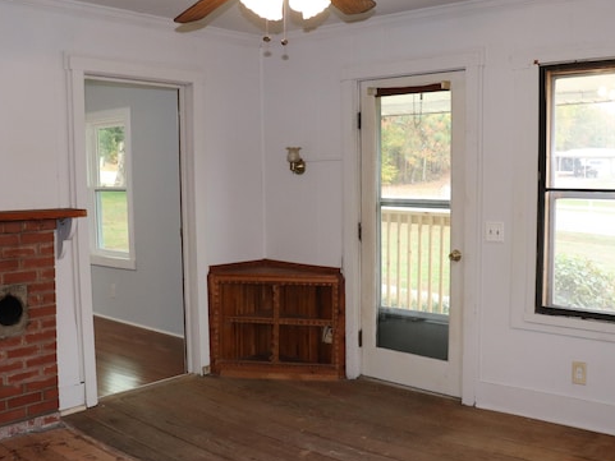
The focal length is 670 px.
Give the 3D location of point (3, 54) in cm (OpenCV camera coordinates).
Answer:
(-162, -94, 368)

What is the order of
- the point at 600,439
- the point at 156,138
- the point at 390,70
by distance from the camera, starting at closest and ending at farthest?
the point at 600,439, the point at 390,70, the point at 156,138

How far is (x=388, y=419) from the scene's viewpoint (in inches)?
150

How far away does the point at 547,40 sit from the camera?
3.59 m

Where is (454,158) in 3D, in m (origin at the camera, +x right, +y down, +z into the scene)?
(0.89, -0.43, 4.01)

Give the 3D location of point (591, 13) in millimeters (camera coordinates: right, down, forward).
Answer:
(1485, -1138, 3447)

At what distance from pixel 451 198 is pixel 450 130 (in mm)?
411

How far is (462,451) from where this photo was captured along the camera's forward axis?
3.35 m

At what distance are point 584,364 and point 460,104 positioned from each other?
1.65m

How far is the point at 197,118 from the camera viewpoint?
4.56 metres

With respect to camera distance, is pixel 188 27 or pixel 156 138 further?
pixel 156 138

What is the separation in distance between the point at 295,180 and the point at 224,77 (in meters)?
0.87

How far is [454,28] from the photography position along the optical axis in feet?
13.0

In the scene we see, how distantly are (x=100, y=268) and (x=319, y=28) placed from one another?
3.22 metres

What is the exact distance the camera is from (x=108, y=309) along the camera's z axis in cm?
636

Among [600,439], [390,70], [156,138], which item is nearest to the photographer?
[600,439]

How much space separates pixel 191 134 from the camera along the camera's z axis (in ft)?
15.0

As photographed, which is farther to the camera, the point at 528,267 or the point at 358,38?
the point at 358,38

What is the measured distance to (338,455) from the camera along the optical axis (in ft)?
11.0

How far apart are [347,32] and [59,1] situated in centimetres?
175

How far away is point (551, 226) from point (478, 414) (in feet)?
3.85

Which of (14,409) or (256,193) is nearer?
(14,409)

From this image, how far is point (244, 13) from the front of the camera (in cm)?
420
